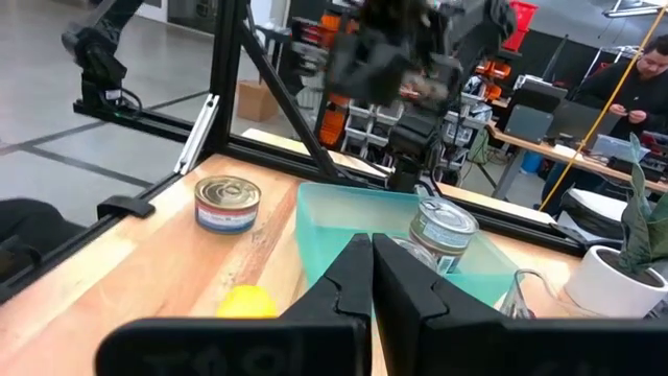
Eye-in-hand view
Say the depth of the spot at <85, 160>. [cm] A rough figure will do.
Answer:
202 cm
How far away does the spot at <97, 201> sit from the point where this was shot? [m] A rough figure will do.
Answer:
1.71 m
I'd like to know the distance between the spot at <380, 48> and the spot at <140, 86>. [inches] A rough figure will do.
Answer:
138 in
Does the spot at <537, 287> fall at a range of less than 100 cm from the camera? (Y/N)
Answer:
Y
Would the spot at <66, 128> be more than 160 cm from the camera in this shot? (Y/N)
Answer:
Y
